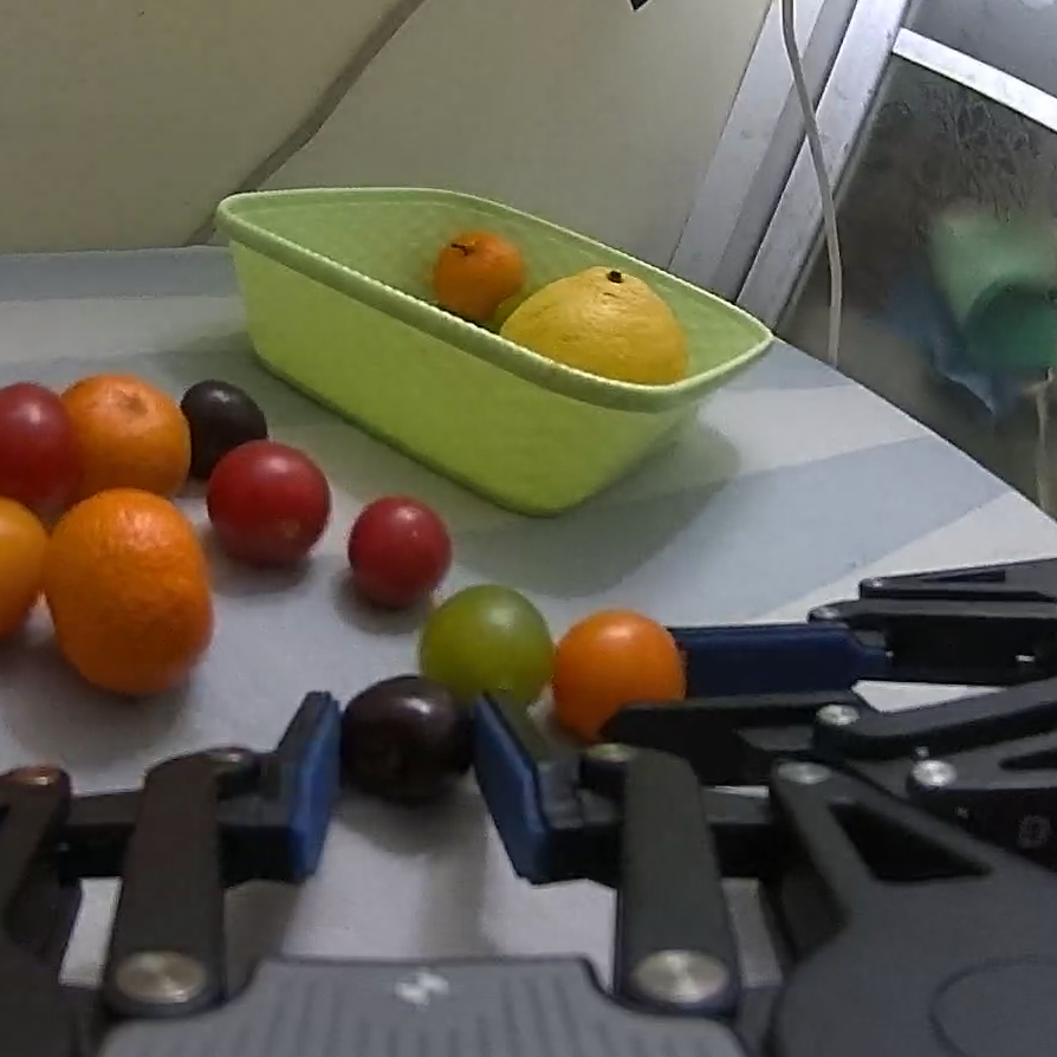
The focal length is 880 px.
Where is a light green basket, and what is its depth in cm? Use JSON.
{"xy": [400, 370], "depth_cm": 25.4}
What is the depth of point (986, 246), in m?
0.549
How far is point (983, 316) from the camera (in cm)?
56.6
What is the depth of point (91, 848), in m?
0.086
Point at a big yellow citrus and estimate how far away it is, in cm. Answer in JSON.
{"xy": [592, 325], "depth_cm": 26.7}
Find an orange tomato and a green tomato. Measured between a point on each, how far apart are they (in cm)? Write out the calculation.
Orange tomato: at (617, 672), depth ~ 17.6 cm
Green tomato: at (486, 642), depth ~ 17.3 cm
Gap in the image plane ~ 2.8 cm
Depth gap = 17.6 - 17.3 = 0.3 cm
Straight-line distance = sqrt(gap in the image plane**2 + depth gap**2) = sqrt(2.8**2 + 0.3**2) = 2.8 cm
